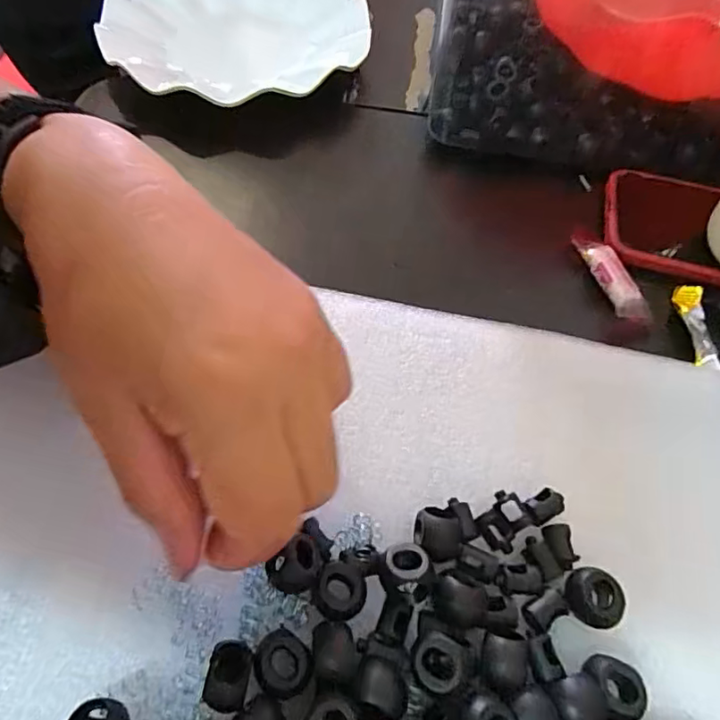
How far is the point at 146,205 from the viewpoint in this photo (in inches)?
5.87

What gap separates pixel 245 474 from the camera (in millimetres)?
141

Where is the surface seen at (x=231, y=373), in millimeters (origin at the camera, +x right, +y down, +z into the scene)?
(-32, 3, 134)

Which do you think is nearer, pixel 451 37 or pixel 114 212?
pixel 114 212

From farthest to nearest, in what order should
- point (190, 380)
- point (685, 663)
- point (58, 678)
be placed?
point (685, 663)
point (58, 678)
point (190, 380)

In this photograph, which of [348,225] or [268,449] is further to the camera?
[348,225]

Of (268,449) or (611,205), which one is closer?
(268,449)

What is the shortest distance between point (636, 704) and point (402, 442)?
10.5 centimetres

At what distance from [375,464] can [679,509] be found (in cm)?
11.6

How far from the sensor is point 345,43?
13.99 inches

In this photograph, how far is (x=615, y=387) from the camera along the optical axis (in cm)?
25.3

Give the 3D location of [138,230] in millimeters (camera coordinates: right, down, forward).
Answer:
(-62, -36, 144)

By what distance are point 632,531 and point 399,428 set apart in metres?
0.092

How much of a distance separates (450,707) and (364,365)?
122 mm

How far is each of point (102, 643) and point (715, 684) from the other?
0.653 ft

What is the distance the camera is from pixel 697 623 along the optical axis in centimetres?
21.2

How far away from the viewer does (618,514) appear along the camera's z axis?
0.226 m

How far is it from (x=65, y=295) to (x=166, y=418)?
4.5 cm

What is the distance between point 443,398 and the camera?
24.2 centimetres

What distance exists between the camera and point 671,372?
0.852 ft

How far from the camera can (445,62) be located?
0.340 meters

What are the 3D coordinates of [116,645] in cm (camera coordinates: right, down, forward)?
(-8.0, 9.1, 18.2)

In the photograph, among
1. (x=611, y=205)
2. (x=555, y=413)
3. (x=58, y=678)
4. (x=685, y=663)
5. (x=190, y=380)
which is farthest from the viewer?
(x=611, y=205)
